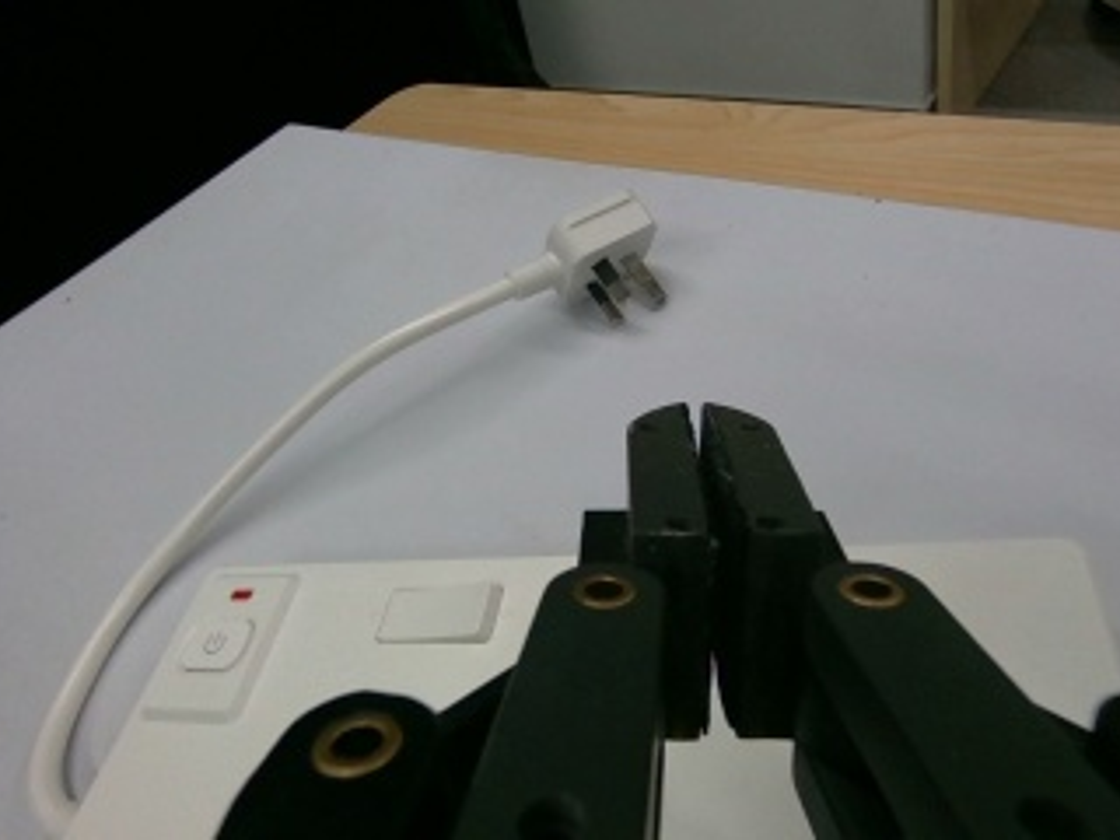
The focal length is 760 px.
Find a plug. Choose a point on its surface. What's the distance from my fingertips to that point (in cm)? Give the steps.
Where the fingertips would meet: at (688, 463), depth ≈ 11.2 cm
Plug: at (589, 264), depth ≈ 25.6 cm
Forward = object depth - fingertip depth = 25.6 - 11.2 = 14.4 cm
Right of the fingertips ≈ -2.2 cm
Down from the fingertips ≈ -5.9 cm
Total distance = √(forward² + right² + down²) = √(14.4² + (-2.2)² + (-5.9)²) = 15.7 cm
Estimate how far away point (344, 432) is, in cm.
27.1
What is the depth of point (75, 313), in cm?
40.1
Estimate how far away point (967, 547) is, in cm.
15.3
